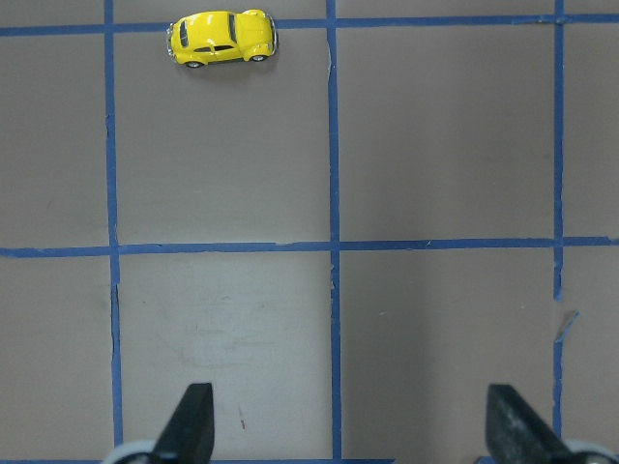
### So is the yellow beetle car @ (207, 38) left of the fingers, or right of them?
left

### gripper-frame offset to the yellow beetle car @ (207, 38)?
11.9 centimetres to the left, 21.9 centimetres up, 31.3 centimetres forward

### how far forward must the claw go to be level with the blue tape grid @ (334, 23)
35.3 centimetres

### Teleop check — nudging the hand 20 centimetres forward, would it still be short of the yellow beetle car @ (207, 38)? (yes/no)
yes

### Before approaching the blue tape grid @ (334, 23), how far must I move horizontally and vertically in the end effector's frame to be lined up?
0.9 centimetres to the right, 24.6 centimetres up

